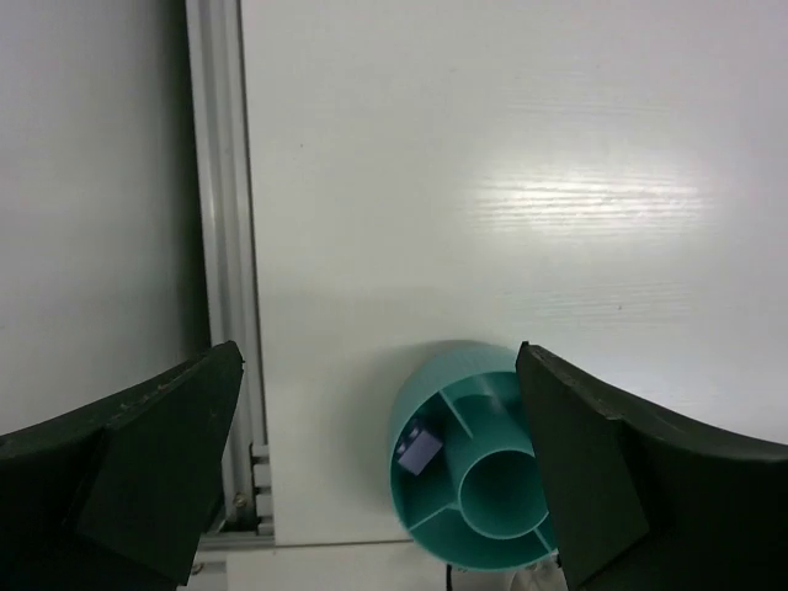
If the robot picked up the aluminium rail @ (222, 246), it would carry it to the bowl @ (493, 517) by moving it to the right in the frame.
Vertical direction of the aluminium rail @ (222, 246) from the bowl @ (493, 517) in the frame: up
